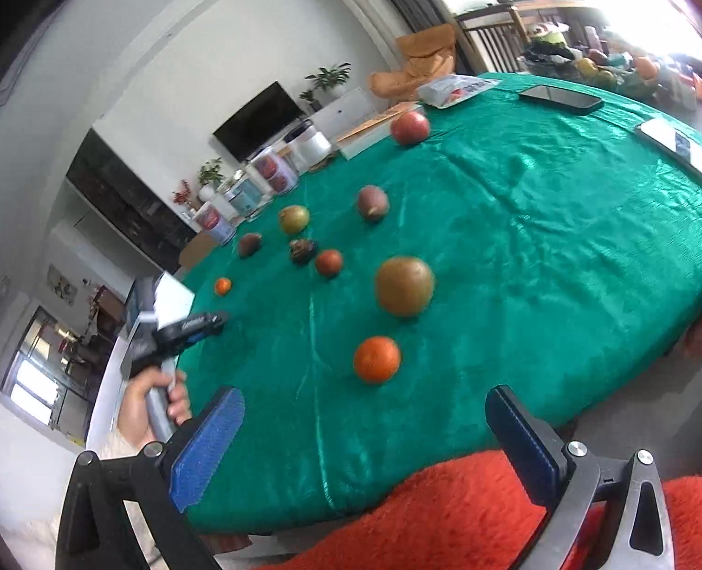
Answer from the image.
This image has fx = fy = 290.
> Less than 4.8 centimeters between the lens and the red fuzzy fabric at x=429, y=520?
No.
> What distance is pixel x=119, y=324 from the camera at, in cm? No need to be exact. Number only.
332
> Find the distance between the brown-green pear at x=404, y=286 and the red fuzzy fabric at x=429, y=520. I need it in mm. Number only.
160
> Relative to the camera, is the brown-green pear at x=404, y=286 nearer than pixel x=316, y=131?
Yes.
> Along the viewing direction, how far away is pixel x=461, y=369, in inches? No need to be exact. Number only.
7
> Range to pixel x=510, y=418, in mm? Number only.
80
